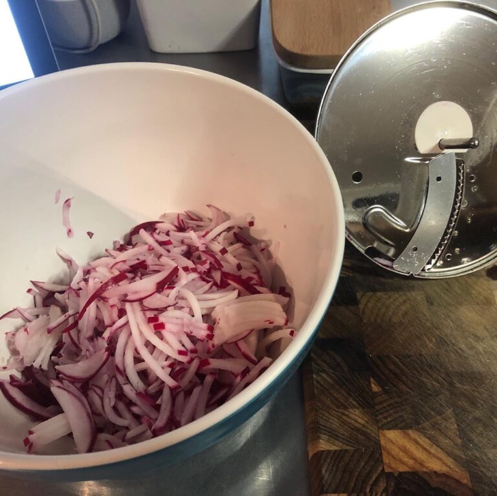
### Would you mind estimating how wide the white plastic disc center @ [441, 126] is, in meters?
0.036 m

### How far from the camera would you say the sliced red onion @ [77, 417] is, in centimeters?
40.3 cm

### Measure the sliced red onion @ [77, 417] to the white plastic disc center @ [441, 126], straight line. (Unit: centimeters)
29.5 cm

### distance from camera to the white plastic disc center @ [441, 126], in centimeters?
46.3 cm

